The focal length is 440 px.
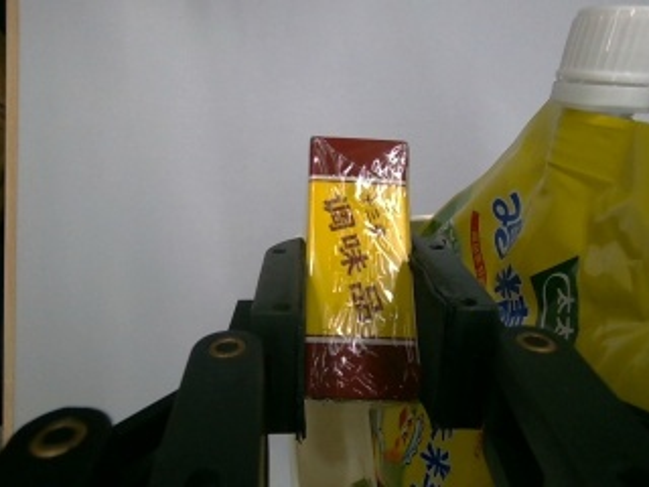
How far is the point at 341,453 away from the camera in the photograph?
0.804 feet

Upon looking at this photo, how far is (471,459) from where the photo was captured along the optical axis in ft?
0.331

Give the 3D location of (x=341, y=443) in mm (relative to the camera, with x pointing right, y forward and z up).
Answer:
(10, 246, -112)

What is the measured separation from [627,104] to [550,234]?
0.034 meters

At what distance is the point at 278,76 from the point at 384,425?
237mm

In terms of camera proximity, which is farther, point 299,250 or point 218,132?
point 218,132

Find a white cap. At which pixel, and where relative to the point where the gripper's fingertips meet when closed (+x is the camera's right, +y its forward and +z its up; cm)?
[613, 55], offset (5.5, -1.9, 4.6)

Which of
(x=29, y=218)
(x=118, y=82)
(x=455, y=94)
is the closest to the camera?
(x=29, y=218)

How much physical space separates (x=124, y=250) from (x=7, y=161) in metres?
0.096

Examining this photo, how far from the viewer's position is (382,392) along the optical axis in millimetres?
91

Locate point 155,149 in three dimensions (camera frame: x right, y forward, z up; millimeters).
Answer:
(-111, 286, 62)

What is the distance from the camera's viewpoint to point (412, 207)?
0.996 ft

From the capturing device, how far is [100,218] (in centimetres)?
27.3

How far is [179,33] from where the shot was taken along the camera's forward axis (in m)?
0.305

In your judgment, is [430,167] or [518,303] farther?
[430,167]

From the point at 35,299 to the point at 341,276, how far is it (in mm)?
239

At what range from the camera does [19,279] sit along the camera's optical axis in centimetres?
25.9

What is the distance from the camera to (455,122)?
0.320 metres
